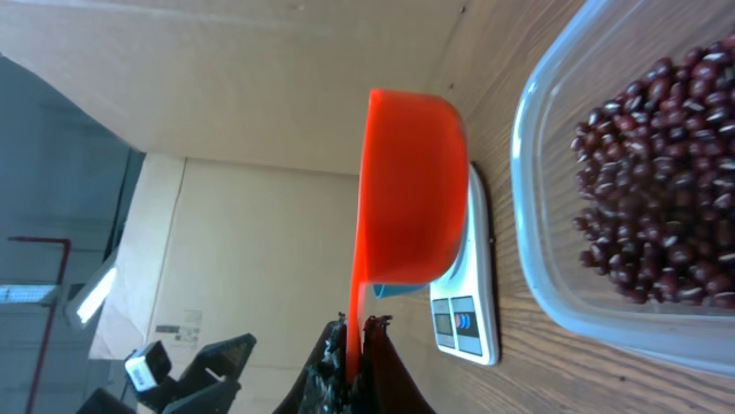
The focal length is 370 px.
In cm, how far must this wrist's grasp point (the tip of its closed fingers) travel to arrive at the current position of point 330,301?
113.1

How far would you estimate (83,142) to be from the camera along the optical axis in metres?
2.46

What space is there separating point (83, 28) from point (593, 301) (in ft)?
2.42

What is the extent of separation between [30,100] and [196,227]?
216.0 centimetres

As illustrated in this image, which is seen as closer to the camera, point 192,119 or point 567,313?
point 567,313

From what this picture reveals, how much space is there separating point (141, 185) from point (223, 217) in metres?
0.28

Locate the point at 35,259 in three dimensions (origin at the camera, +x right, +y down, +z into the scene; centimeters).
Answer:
(-225.9, 37.1, 253.4)

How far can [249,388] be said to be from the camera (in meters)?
1.14

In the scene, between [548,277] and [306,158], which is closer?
[548,277]

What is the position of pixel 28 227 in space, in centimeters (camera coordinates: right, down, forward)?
(-219.8, 14.3, 241.4)

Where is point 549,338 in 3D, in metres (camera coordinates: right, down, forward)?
(0.133, 0.096, 0.266)

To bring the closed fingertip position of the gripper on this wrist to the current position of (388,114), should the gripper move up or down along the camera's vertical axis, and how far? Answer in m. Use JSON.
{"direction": "up", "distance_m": 0.059}

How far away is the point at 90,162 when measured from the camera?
8.112 ft

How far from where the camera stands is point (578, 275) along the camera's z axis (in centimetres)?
15.5

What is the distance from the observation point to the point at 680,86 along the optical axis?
13.8cm

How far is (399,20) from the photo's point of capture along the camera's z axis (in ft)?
1.72

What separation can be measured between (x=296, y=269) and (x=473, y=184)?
90.6cm

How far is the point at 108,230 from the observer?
8.199 feet

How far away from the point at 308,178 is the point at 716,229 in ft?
3.75

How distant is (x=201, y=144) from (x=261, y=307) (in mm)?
528

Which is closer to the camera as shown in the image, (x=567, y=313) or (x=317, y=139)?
(x=567, y=313)

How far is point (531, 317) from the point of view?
0.955 ft

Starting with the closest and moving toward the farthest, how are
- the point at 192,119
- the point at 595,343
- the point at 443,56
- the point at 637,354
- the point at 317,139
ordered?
the point at 637,354
the point at 595,343
the point at 443,56
the point at 192,119
the point at 317,139

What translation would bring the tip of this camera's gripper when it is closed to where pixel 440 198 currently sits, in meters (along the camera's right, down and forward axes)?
(0.020, -0.037, 0.002)

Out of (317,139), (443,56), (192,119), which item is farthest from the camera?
(317,139)

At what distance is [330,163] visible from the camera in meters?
1.11

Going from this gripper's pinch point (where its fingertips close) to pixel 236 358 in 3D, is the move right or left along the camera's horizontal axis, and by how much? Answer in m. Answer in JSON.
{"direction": "left", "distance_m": 0.174}
